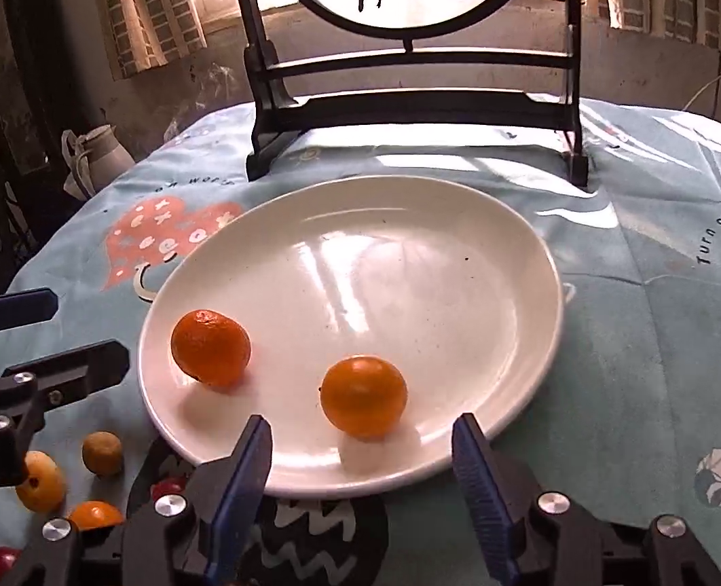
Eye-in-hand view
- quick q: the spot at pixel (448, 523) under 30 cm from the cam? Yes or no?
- Yes.
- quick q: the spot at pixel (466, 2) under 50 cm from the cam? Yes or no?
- Yes.
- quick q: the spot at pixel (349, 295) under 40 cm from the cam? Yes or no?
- Yes.
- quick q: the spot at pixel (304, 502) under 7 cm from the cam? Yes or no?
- No.
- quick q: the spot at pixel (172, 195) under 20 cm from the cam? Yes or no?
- No.
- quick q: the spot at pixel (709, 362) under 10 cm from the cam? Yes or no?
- No.
